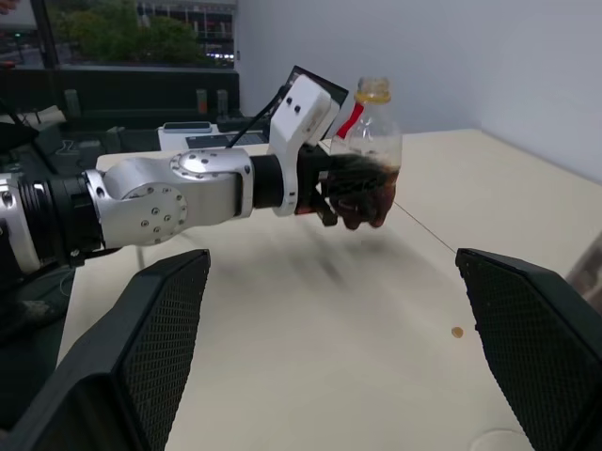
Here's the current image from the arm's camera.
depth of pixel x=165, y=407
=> 7.1 centimetres.
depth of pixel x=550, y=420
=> 6.6 centimetres.
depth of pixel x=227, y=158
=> 30.2 centimetres.
